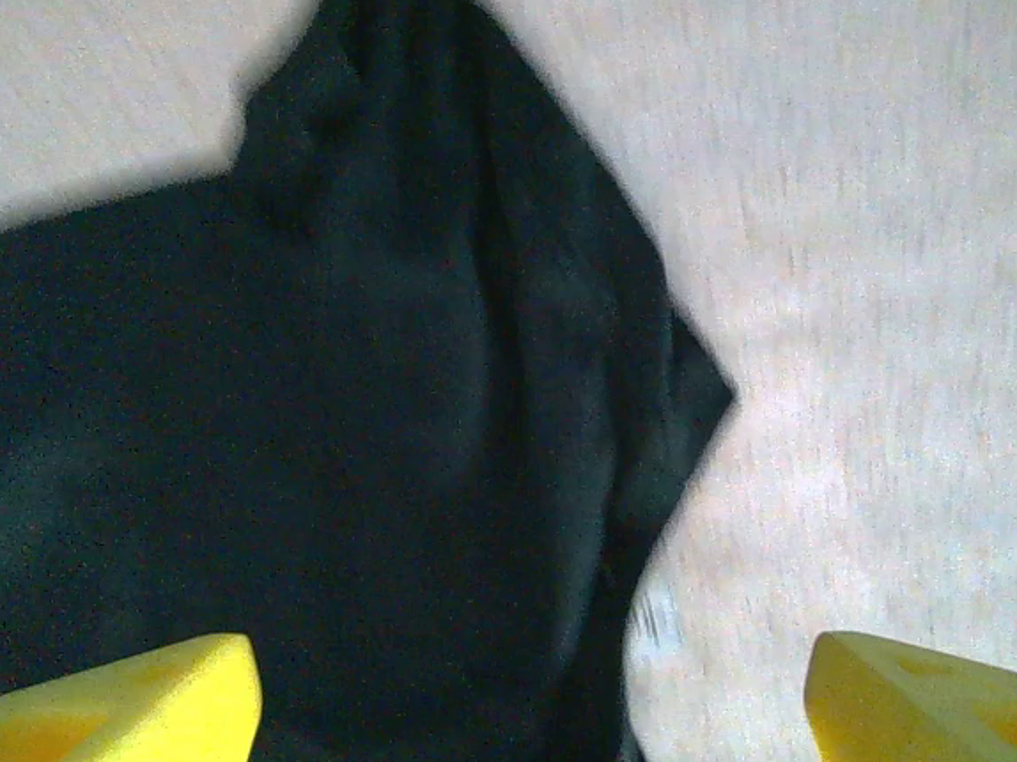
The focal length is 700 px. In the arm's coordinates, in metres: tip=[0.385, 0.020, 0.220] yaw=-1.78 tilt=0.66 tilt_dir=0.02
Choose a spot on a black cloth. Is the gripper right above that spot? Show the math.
Black cloth: pixel (365, 399)
Spot straight below the gripper: (613, 577)
Offset right in the picture ≈ -0.111 m
Offset up in the picture ≈ 0.080 m
Picture right, in the arm's axes = (cos(yaw), sin(yaw)) = (cos(-1.78), sin(-1.78)) = (-0.208, -0.978)
Picture up, in the arm's axes = (-sin(yaw), cos(yaw)) = (0.978, -0.208)
Move = offset right × picture right + offset up × picture up = -0.111 × (-0.208, -0.978) + 0.080 × (0.978, -0.208) = (0.101, 0.092) m
New position = tip + move = (0.385, 0.020) + (0.101, 0.092) = (0.486, 0.112) m
Distance to move = √(0.101² + 0.092²) = 0.137 m
Lined up (within 0.02 m)? 0.137 ≥ 0.02, so no
